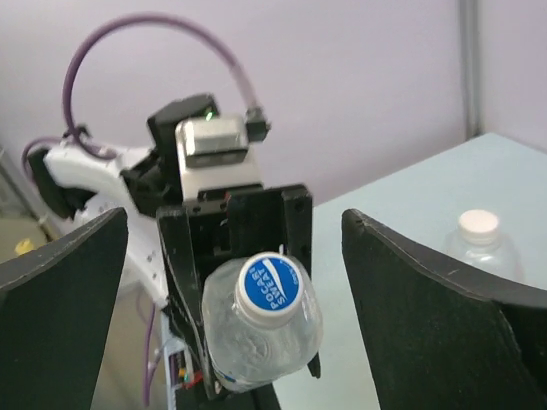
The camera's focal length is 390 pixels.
Question: Moving straight at a fixed speed, which of the white-capped bottle at (479, 230) or the blue cap at (269, 290) would take the camera more seconds to touch?
Answer: the white-capped bottle

Question: If the blue cap at (269, 290) were moved to the other side of the white-capped bottle at (479, 230), which way would it travel in the picture, right or left?
Answer: right

Question: Suppose the white-capped bottle at (479, 230) leans over sideways onto the blue cap at (269, 290). Which side of the white-capped bottle at (479, 230) should be propped, left or right, camera's view?
Answer: left

Question: Which direction should the blue cap at (269, 290) be pushed, toward the camera or away from the camera, so it ends up the same distance from the lens as the white-capped bottle at (479, 230)?
Answer: away from the camera

